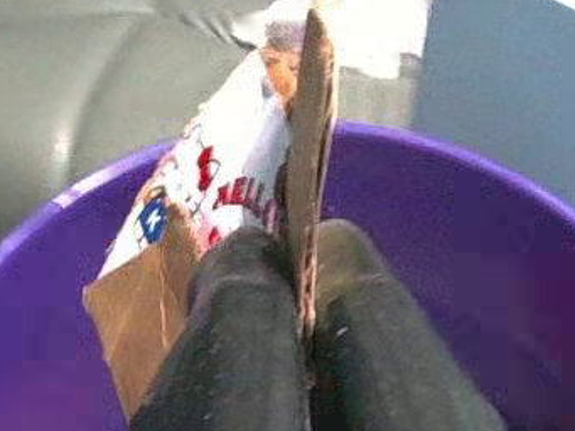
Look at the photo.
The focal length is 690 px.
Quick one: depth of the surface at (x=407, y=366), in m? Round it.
0.06 m
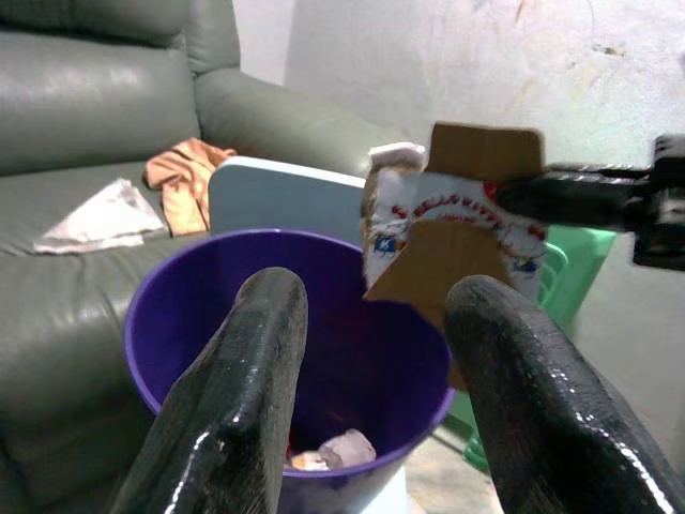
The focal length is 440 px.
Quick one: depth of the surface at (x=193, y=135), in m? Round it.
1.00 m
